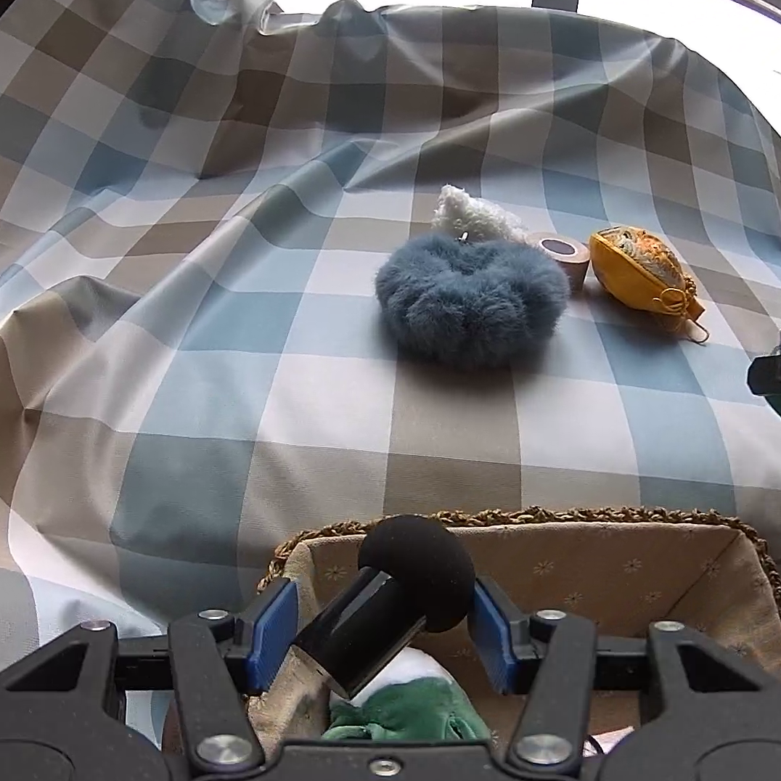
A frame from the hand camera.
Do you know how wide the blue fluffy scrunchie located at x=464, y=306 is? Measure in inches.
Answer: 3.9 in
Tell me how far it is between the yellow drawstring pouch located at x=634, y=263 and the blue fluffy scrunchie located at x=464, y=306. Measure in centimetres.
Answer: 12.9 cm
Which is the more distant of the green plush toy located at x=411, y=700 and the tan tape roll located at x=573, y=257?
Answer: the tan tape roll
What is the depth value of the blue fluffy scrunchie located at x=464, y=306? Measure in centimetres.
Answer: 26.1 cm
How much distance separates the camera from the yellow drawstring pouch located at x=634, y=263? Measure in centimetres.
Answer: 29.6 cm
